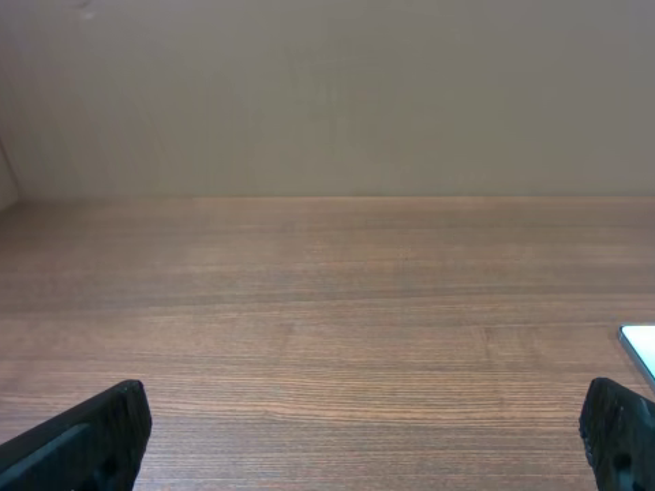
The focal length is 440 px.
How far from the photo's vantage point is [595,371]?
1.043 ft

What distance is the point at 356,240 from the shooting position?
52.3 centimetres

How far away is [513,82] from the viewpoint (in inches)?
21.05

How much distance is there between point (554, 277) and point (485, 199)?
7.75 inches

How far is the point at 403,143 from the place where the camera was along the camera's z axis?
595 millimetres

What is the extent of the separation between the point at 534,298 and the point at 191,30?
1.661ft

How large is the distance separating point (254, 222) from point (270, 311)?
19.2 centimetres

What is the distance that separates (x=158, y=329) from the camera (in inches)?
16.03

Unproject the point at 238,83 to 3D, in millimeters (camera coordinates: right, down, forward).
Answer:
(-115, -210, 586)

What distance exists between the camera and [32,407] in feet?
1.117

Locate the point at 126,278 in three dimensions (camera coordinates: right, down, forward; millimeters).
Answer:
(-211, 35, 485)

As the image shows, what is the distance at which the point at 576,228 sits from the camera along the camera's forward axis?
508 mm

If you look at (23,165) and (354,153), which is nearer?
(354,153)

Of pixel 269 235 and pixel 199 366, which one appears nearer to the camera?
pixel 199 366

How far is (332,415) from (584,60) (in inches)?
19.86

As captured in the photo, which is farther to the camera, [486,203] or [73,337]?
[486,203]

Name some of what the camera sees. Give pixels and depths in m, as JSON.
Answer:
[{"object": "wooden wall", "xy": [367, 94], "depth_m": 0.569}]

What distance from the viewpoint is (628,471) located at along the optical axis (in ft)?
0.247
